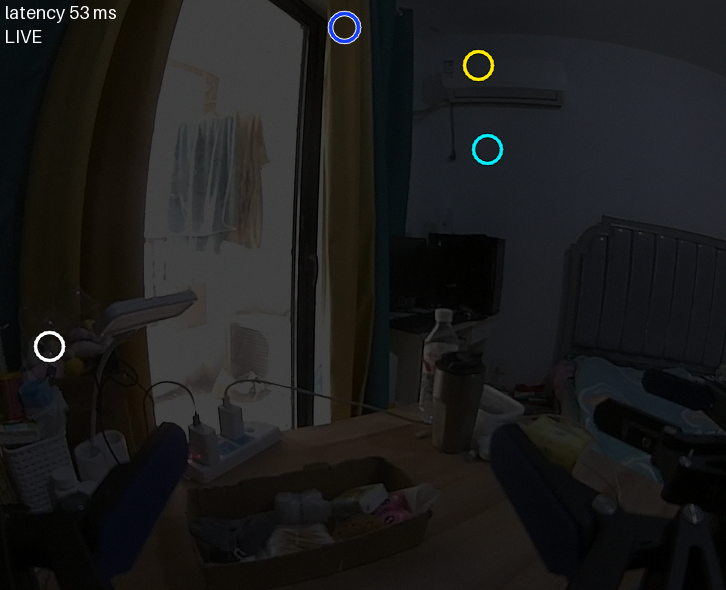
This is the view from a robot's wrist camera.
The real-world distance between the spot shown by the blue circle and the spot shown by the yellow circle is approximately 4.4 ft.
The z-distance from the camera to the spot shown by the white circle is 1.3 ft.
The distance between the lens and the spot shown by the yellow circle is 6.5 ft.
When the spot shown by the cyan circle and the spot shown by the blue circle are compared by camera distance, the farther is the spot shown by the cyan circle.
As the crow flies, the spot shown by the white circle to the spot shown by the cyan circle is 8.0 ft.
